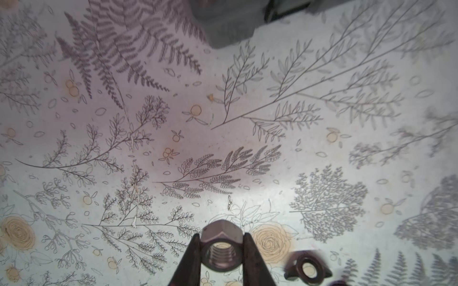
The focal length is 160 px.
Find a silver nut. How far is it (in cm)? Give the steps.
Position in the image: (221, 257)
Edges: (201, 245), (242, 246)
Span in pixels = √((242 − 201)² + (246 − 245)²) = 41 px
Actual span ≈ 2.2 cm
Depth = focal length × actual span ÷ span in pixels = 160 × 2.2 ÷ 41 = 8.6 cm
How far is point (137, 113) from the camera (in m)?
0.14
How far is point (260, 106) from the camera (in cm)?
12.4
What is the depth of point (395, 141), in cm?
12.0
